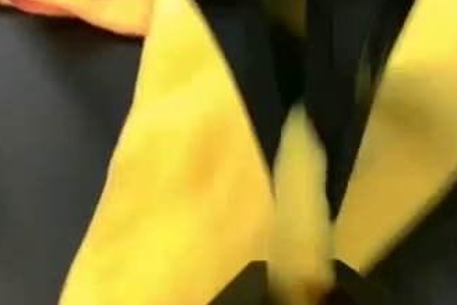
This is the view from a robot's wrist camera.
lateral move to align with the yellow towel at pixel (189, 220) - 38 mm left
remaining end effector advance to the yellow towel at pixel (189, 220) - 93 mm
